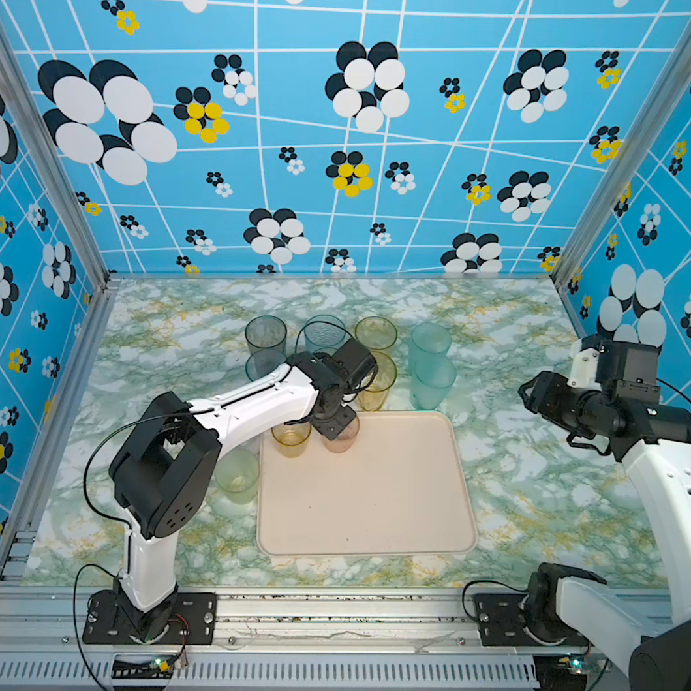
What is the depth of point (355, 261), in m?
1.244
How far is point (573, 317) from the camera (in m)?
1.206
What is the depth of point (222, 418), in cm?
52.1
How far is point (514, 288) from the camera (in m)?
1.207
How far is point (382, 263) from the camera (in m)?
1.245
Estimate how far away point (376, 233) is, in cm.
118.2
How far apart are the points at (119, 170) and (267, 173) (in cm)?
32.1
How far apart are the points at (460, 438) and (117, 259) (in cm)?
92.1
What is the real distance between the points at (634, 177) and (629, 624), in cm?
86.1
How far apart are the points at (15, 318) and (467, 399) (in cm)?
91.8
